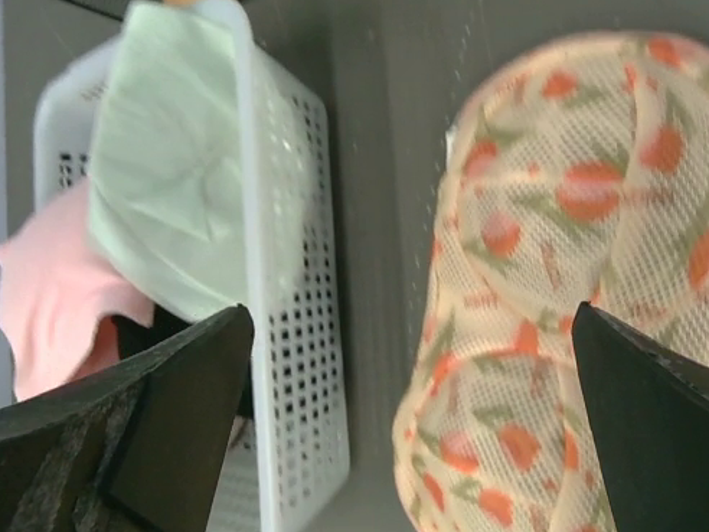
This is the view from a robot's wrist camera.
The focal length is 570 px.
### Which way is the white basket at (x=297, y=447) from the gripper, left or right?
left

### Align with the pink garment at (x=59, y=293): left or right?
left

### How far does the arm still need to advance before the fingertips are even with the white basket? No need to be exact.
4 centimetres

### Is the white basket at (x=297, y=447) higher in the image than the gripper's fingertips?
no

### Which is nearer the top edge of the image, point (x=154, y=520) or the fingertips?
the fingertips

